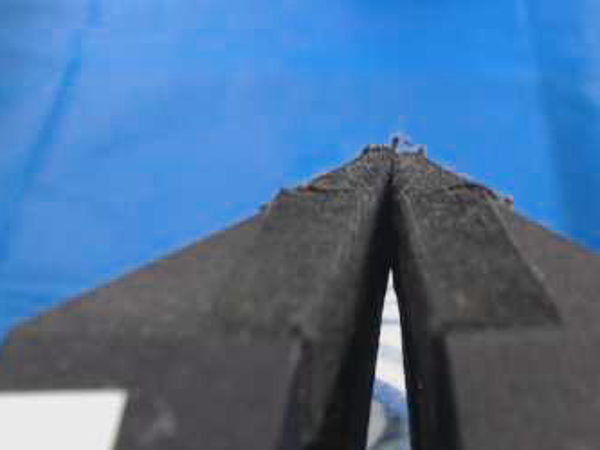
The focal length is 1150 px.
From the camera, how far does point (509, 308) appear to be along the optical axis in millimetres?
98

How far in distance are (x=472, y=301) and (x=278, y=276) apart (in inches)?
0.75

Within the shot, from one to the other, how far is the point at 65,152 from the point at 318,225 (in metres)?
0.518

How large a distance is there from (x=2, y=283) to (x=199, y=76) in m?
0.192

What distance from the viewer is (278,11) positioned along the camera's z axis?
0.731 m

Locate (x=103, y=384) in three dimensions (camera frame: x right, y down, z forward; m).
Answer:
(-0.015, 0.012, 0.091)

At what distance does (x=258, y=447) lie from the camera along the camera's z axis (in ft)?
0.295

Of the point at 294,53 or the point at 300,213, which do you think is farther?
the point at 294,53

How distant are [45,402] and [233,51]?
628 millimetres

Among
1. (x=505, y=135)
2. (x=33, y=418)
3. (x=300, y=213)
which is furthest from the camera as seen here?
(x=505, y=135)

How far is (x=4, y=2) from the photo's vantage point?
75.0 cm

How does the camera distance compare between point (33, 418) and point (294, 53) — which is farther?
point (294, 53)

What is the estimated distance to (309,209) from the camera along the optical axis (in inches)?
5.18

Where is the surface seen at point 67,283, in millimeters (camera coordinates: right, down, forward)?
(-107, 27, 543)

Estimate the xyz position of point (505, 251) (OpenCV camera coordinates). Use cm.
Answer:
(2.0, 0.3, 11.3)

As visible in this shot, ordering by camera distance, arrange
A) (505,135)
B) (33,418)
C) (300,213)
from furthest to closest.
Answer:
(505,135), (300,213), (33,418)

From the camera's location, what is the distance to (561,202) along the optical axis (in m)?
0.576

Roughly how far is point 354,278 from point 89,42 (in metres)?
0.613

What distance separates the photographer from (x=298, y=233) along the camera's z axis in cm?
12.3

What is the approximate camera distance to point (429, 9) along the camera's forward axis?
72.6 cm

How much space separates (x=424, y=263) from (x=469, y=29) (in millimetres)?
615

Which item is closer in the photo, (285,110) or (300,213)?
(300,213)

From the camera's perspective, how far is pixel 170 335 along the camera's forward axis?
0.313 feet
